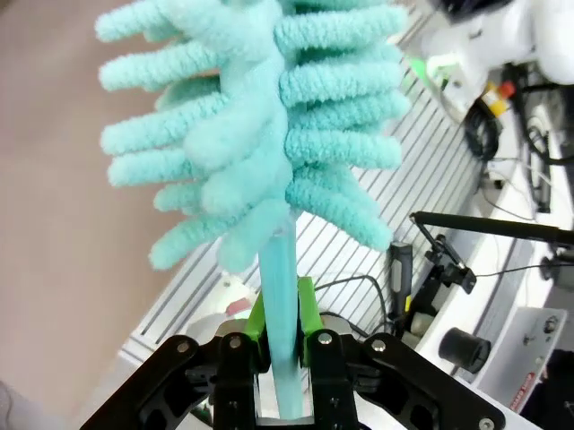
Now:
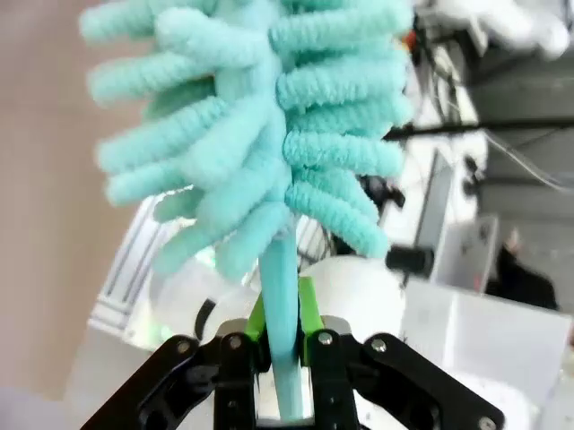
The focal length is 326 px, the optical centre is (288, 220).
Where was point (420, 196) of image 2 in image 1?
[492, 279]
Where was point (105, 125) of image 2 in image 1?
[143, 190]
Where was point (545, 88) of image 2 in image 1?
out of view
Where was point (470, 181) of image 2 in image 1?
[550, 259]
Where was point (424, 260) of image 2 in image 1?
[478, 353]
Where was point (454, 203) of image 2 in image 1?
[528, 285]
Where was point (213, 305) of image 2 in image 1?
hidden
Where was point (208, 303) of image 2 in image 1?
hidden
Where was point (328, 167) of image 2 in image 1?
moved
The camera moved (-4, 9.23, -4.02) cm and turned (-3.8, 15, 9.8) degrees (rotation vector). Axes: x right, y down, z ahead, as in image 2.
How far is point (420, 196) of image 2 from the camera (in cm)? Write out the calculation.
Same point in image 1: (492, 279)
Lens distortion: too large to triangulate
Depth ≈ 85.9 cm
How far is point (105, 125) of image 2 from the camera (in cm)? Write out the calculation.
Same point in image 1: (143, 190)
Lens distortion: too large to triangulate
Depth ≈ 33.2 cm
